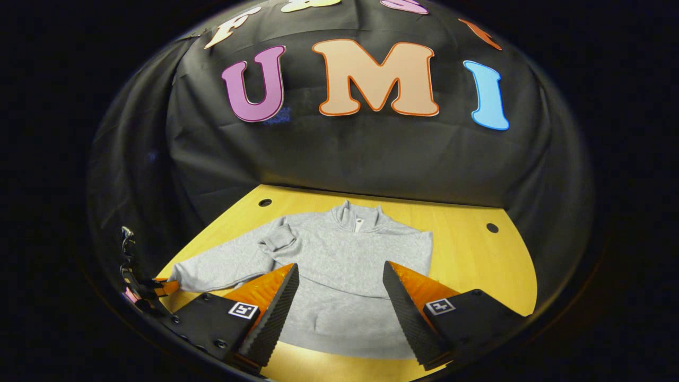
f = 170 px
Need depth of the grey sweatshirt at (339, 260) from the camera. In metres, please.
0.357 metres.
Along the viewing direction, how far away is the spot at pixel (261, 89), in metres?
0.413 metres.
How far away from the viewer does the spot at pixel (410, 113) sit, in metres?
0.430 metres.
